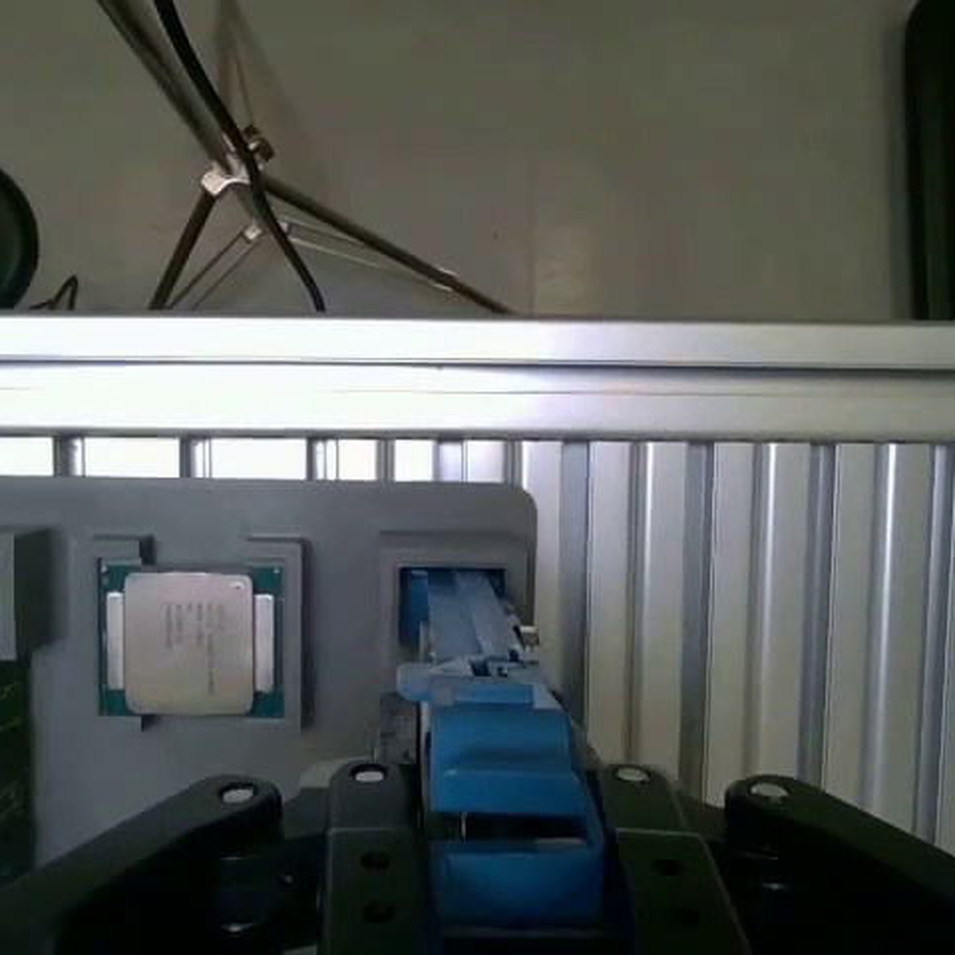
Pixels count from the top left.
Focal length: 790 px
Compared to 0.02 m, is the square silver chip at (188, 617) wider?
yes

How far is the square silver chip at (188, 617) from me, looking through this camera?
23.0 cm

